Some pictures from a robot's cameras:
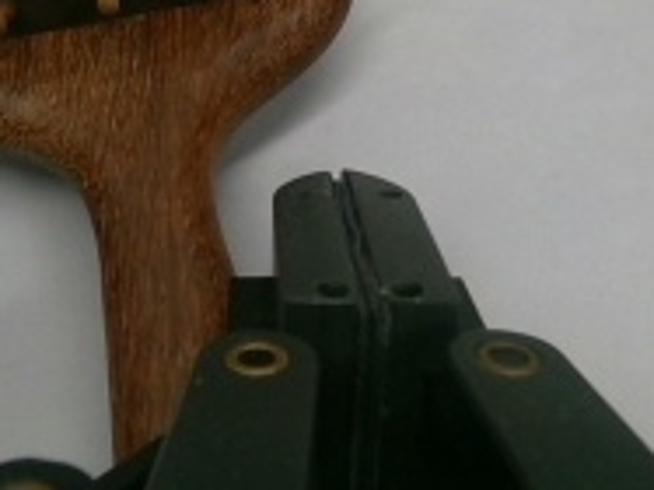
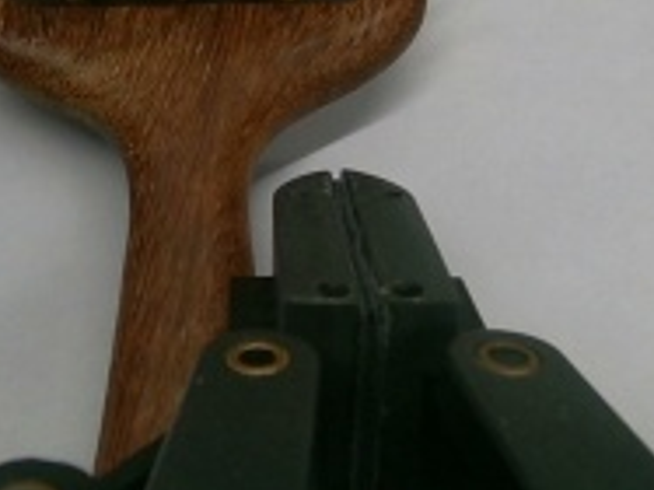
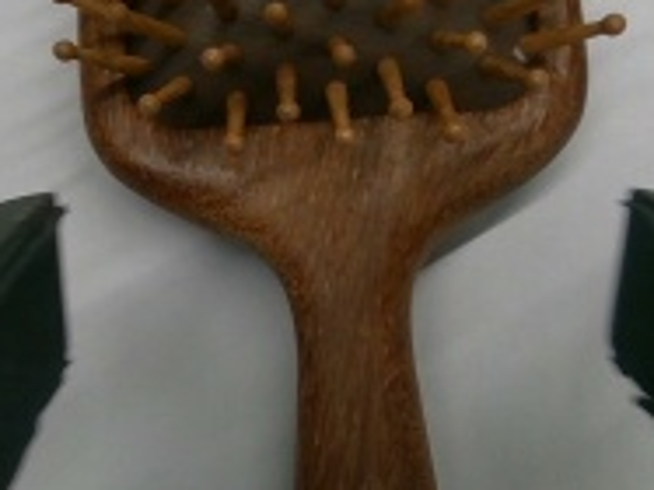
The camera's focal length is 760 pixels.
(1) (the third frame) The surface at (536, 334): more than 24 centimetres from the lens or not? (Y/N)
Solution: N
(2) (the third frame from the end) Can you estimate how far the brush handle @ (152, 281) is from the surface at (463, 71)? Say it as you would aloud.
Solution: Eight centimetres
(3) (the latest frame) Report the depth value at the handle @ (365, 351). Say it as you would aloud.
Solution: Eleven centimetres
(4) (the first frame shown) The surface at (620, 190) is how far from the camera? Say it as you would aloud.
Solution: Thirteen centimetres
